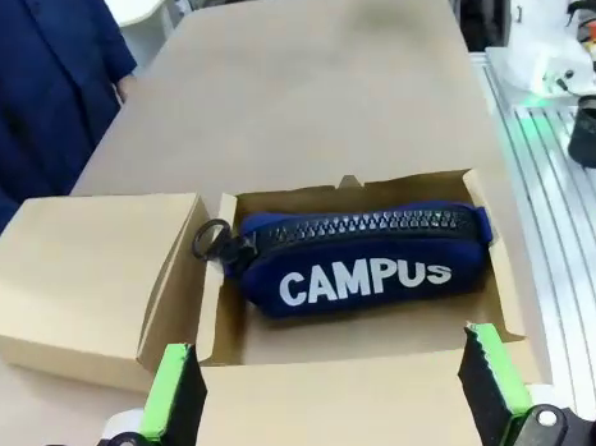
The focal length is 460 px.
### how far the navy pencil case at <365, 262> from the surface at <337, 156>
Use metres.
0.236

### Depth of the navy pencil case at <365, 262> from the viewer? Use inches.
14.7

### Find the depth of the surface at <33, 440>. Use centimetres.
37.8

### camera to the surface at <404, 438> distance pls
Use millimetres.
265

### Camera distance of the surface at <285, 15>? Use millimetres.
896

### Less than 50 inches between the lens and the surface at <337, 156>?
yes

